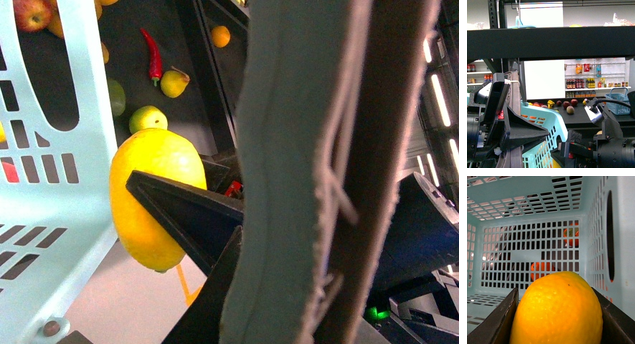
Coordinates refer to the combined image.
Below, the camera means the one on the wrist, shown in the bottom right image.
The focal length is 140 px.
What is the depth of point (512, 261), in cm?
37.7
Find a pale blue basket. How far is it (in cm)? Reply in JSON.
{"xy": [534, 246], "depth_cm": 37.2}
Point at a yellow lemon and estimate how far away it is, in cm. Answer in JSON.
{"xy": [558, 309], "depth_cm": 6.4}
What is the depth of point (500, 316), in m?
0.068
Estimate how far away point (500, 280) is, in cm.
37.9
